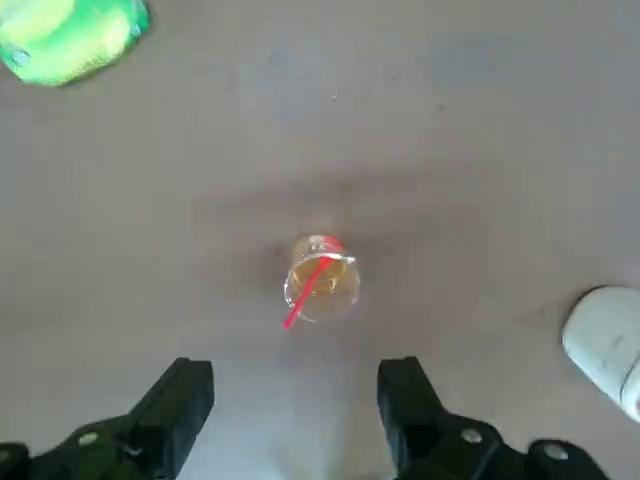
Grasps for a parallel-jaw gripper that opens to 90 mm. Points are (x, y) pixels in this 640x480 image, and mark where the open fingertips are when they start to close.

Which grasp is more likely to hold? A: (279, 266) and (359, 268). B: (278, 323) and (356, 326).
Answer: A

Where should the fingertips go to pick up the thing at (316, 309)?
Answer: [[280, 279], [359, 269]]

